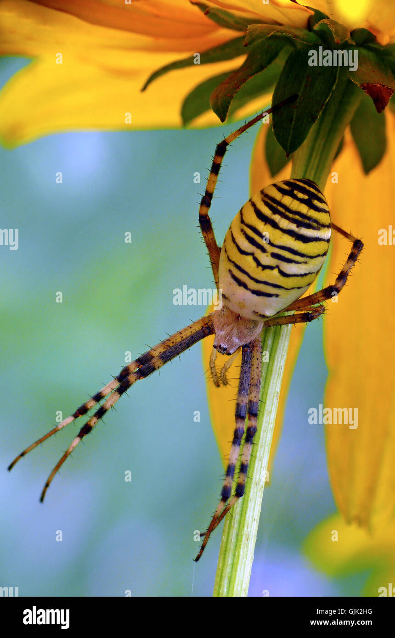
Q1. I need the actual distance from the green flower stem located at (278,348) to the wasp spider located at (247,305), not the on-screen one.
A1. Straight line: 0.9 centimeters.

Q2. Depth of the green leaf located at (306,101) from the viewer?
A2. It's roughly 7.1 centimeters from the lens.

